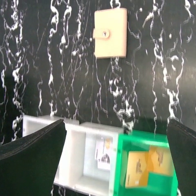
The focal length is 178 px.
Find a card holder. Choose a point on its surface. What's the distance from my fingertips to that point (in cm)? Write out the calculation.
Where the fingertips would meet: pixel (115, 122), depth ≈ 14.9 cm
Card holder: pixel (110, 33), depth ≈ 39.9 cm
Ahead = object depth − fingertip depth = 39.9 − 14.9 = 25.0 cm
Right of the fingertips ≈ -1.4 cm
Down from the fingertips ≈ -16.9 cm
Straight-line distance = √(ahead² + right² + down²) = √(25.0² + (-1.4)² + (-16.9)²) = 30.2 cm
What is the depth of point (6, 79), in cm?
53.2
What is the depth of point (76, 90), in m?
0.46
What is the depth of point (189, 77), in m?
0.37
